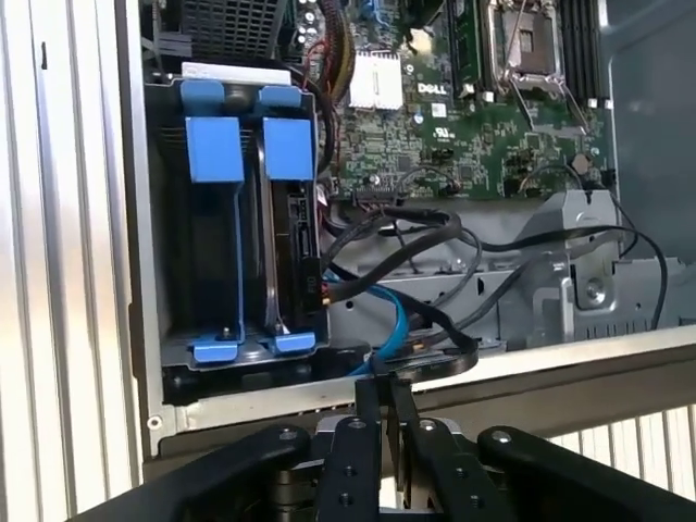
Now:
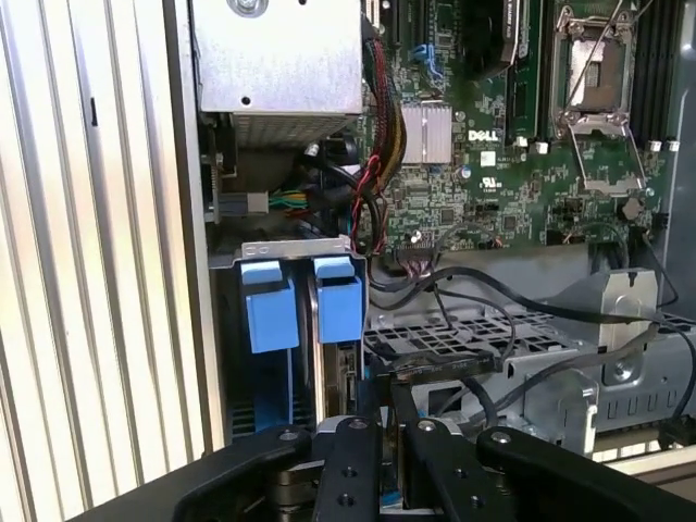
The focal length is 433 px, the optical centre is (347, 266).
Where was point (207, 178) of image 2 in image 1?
[147, 18]
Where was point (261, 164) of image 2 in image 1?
hidden
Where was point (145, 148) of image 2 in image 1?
[98, 92]
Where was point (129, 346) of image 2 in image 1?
[70, 296]
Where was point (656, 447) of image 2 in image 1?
hidden
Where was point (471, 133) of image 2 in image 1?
[420, 85]
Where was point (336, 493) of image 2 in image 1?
on the gripper
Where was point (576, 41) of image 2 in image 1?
[508, 12]
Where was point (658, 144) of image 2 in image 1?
[594, 101]
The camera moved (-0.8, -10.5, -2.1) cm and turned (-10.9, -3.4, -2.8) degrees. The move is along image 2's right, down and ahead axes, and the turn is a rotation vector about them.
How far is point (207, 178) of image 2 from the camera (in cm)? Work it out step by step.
In image 1: (147, 18)
Lens distortion: small
Without the rotation = (147, 18) rotated by (10.9, 3.4, 2.8) degrees = (167, -108)
Disparity in y = -108 - 178 = -286 px
Pixels from centre = -108 - 266 = -374 px
Depth = (focal length * move down - pixels from centre * move ahead) / disparity = (433 * (-10.5) - (-374) * (-2.1)) / (-286) = (-4546.5 - 785.4) / (-286) = -5331.9 / (-286) = 18.6 cm
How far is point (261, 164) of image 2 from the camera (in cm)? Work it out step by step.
In image 1: hidden, so can't triangulate
Depth ~ 30.6 cm
